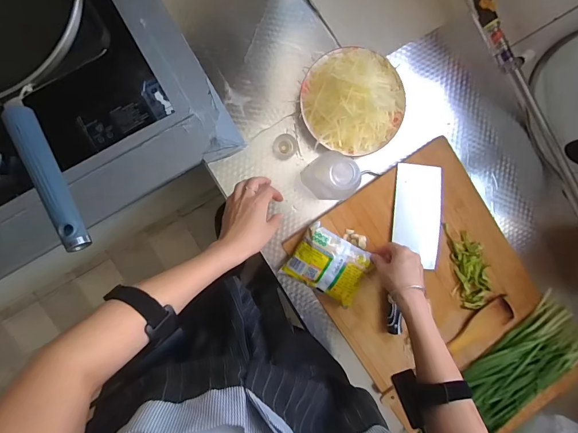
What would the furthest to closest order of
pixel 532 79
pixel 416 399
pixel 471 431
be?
pixel 532 79, pixel 416 399, pixel 471 431

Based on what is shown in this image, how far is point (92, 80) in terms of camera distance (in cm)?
62.3

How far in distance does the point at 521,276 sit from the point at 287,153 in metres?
0.487

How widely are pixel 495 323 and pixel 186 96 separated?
692 mm

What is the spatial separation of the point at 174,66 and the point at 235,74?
105 mm

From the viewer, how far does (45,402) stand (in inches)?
9.99

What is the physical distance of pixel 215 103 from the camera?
621 millimetres

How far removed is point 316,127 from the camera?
623mm

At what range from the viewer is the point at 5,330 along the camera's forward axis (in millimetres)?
1347

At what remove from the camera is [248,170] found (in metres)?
0.634

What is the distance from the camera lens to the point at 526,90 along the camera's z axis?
0.592m

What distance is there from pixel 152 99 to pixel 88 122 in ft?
0.367

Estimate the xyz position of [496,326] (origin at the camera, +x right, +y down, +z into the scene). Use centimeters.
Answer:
(38.4, 20.4, 65.6)

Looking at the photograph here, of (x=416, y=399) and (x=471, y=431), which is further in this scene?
(x=416, y=399)

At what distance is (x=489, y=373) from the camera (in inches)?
25.87

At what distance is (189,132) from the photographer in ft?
2.024

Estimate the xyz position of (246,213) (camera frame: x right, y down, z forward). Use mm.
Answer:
(-59, -4, 486)

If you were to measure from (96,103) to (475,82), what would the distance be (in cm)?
68.8

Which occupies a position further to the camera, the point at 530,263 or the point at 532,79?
the point at 530,263

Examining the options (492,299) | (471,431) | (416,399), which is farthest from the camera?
(492,299)

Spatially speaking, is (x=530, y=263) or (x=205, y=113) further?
(x=530, y=263)

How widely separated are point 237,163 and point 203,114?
10.2cm

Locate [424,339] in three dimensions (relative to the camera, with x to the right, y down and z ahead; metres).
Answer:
(0.180, 0.163, 0.470)
